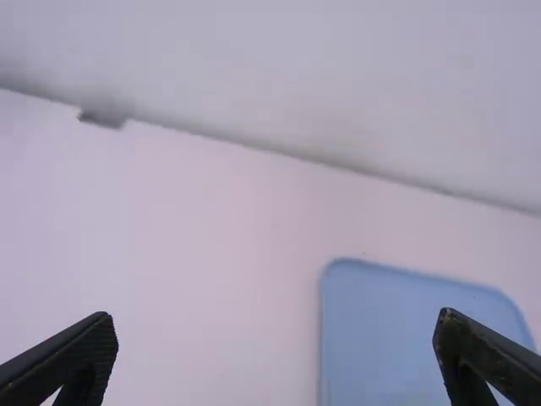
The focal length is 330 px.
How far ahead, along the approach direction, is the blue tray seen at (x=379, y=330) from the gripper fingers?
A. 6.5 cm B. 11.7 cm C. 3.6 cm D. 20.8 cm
D
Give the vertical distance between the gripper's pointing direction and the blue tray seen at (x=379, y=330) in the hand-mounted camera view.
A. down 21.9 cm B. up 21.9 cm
A
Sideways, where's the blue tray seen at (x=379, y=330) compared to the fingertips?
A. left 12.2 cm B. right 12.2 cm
B
